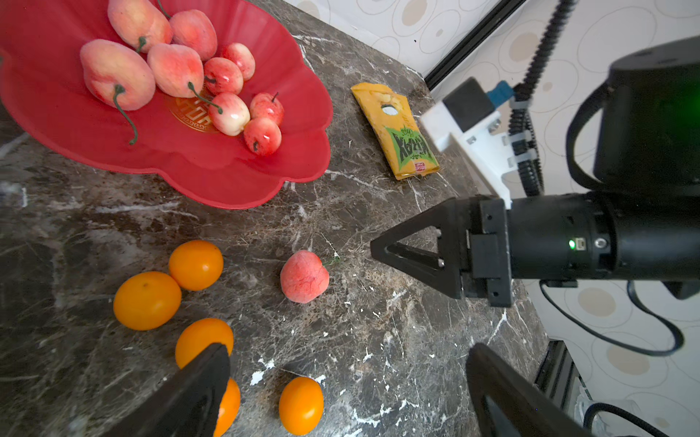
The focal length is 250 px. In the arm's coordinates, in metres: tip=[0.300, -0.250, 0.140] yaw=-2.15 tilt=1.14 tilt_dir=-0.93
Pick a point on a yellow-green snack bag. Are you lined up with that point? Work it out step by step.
Yellow-green snack bag: at (385, 106)
Spot straight below the gripper: (245, 368)
Error right in the picture ≈ 0.156 m
Error up in the picture ≈ 0.383 m
Picture right, in the arm's axes = (cos(yaw), sin(yaw)) = (cos(-2.15), sin(-2.15)) = (-0.547, -0.837)
Picture up, in the arm's axes = (-sin(yaw), cos(yaw)) = (0.837, -0.547)
Move = error right * picture right + error up * picture up = 0.156 * (-0.547, -0.837) + 0.383 * (0.837, -0.547) = (0.235, -0.340) m
Goal = tip + move = (0.300, -0.250) + (0.235, -0.340) = (0.535, -0.590) m
Length of the move = sqrt(0.235^2 + (-0.340)^2) = 0.413 m
Lined up (within 0.02 m)? 0.413 >= 0.02, so no
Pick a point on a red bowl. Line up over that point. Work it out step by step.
Red bowl: at (205, 162)
Spot straight below the gripper: (245, 368)
Error right in the picture ≈ -0.070 m
Error up in the picture ≈ 0.153 m
Picture right, in the arm's axes = (cos(yaw), sin(yaw)) = (cos(-2.15), sin(-2.15)) = (-0.547, -0.837)
Picture up, in the arm's axes = (-sin(yaw), cos(yaw)) = (0.837, -0.547)
Move = error right * picture right + error up * picture up = -0.070 * (-0.547, -0.837) + 0.153 * (0.837, -0.547) = (0.166, -0.025) m
Goal = tip + move = (0.300, -0.250) + (0.166, -0.025) = (0.466, -0.275) m
Length of the move = sqrt(0.166^2 + (-0.025)^2) = 0.168 m
Lined up to begin with (within 0.02 m)? 0.168 >= 0.02, so no
